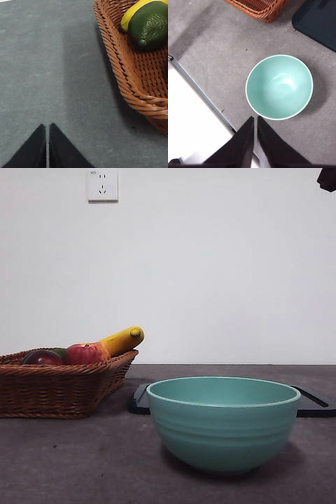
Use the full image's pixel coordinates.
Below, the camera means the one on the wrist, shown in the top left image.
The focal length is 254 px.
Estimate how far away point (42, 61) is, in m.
0.409
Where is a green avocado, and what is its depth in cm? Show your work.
Position in the image: (152, 23)
Edges: (136, 45), (167, 5)
Span in the image = sqrt((167 - 136)**2 + (45 - 5)**2) = 51 px
Physical span ~ 7.0 cm
Distance = focal length * physical span / span in the image = 254 * 7.0 / 51 = 34.9 cm
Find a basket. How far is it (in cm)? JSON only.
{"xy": [145, 87], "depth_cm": 29.8}
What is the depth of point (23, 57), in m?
0.432
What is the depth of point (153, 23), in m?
0.327
